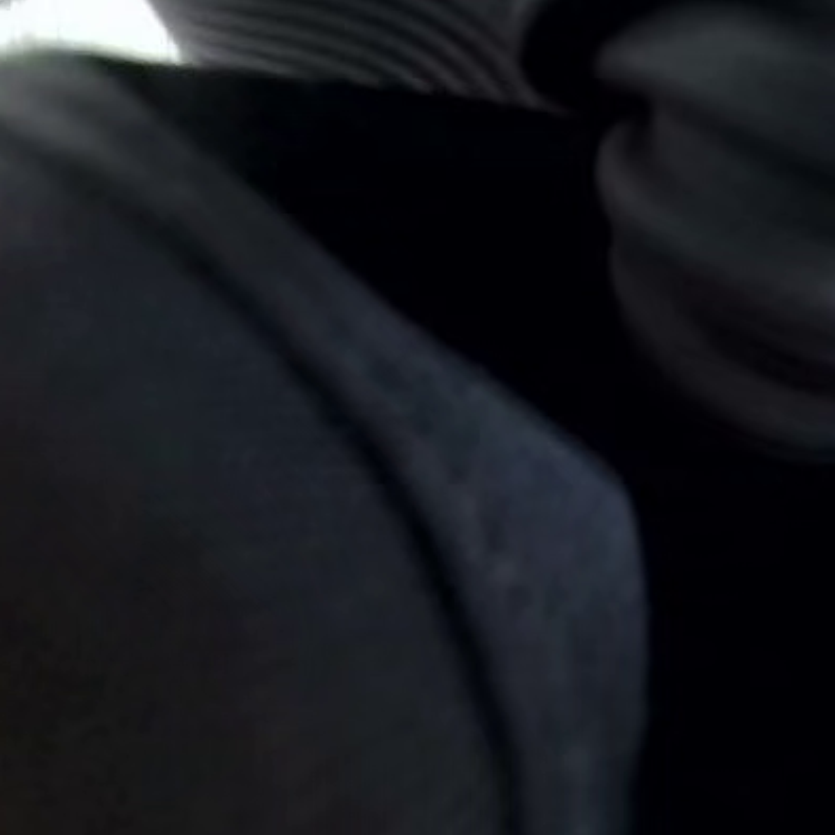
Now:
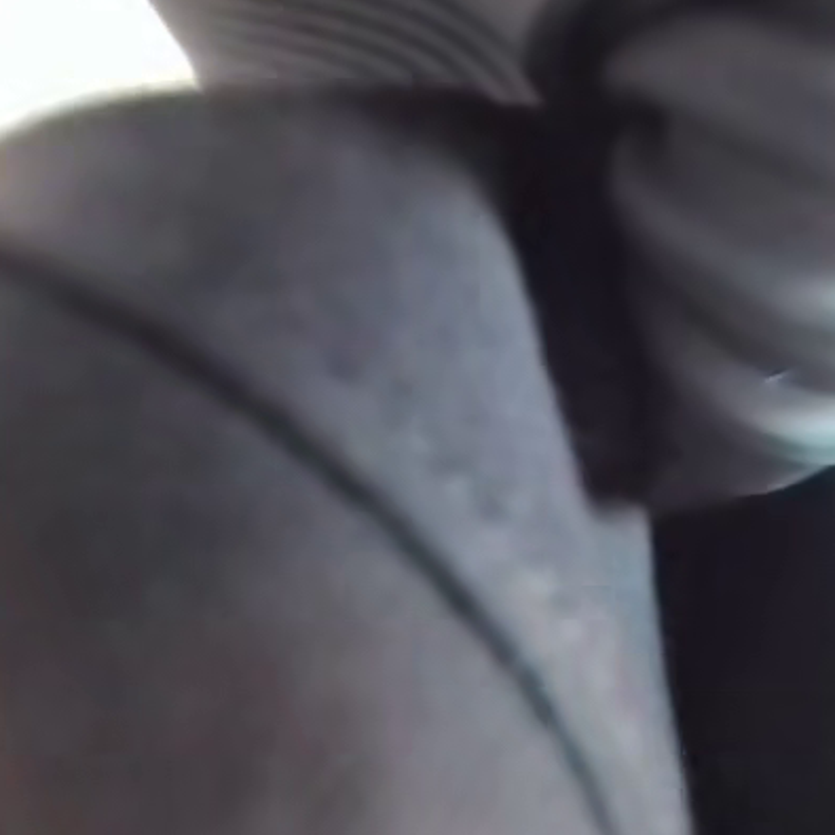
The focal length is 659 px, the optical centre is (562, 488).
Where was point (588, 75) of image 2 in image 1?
on the gripper
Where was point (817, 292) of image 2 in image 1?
moved
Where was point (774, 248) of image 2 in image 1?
moved
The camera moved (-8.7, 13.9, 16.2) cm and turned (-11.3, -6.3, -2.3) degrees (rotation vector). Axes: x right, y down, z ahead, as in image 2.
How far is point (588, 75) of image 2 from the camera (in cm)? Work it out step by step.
Match in image 1: it moves with the camera, so can't triangulate
Depth by eye ~ 6.8 cm
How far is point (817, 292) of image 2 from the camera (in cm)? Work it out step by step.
Match in image 1: it moved, so can't triangulate
Depth by eye ~ 6.5 cm
